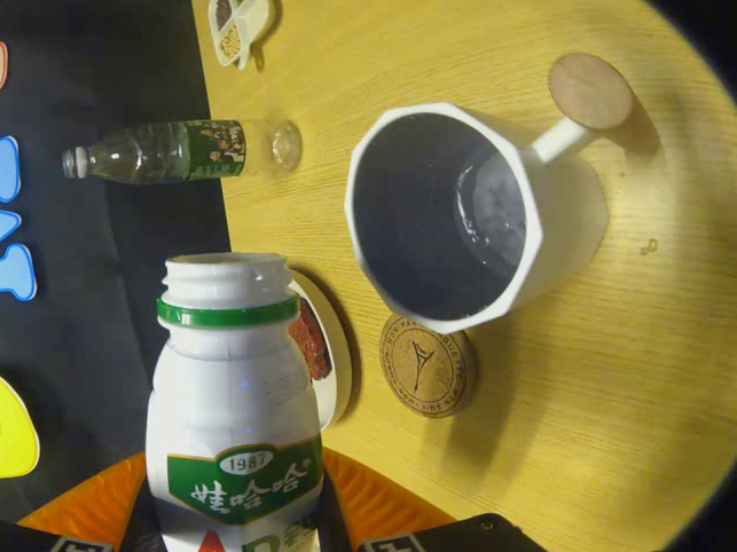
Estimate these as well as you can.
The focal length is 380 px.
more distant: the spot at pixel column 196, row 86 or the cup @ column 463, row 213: The spot at pixel column 196, row 86
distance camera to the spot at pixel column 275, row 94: 360 millimetres
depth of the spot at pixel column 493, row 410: 230 millimetres
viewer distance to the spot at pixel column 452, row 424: 260 millimetres
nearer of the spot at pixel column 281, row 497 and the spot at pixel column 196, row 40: The spot at pixel column 281, row 497
